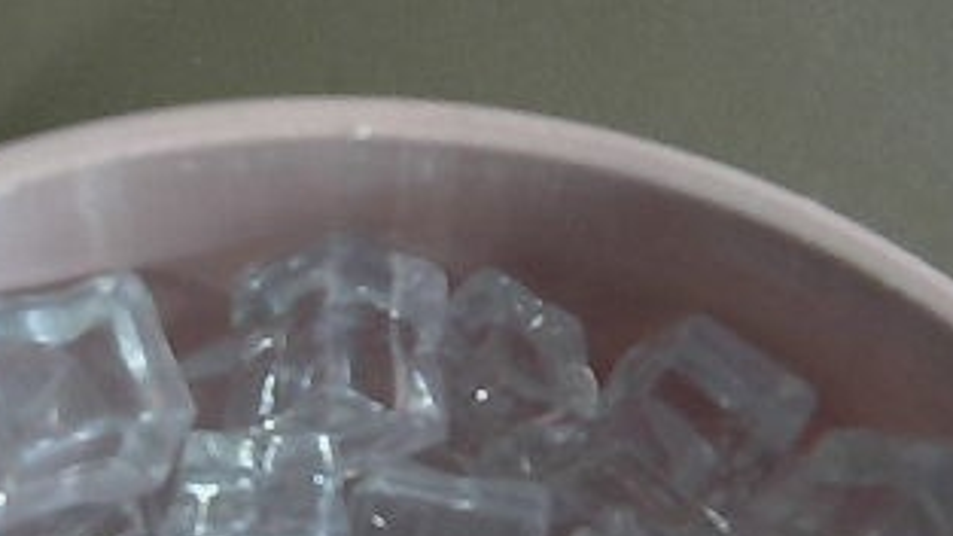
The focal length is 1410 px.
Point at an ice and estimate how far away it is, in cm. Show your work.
Position in the image: (50, 388)
Opposite edges: (32, 290), (78, 508)
Apparent size = sqrt((78 - 32)^2 + (508 - 290)^2) = 223 px
True size ≈ 2.6 cm
Depth = focal length * true size / apparent size = 1410 * 2.6 / 223 = 16.4 cm
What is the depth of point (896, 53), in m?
0.22
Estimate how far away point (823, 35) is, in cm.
22.2
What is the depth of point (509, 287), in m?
0.18
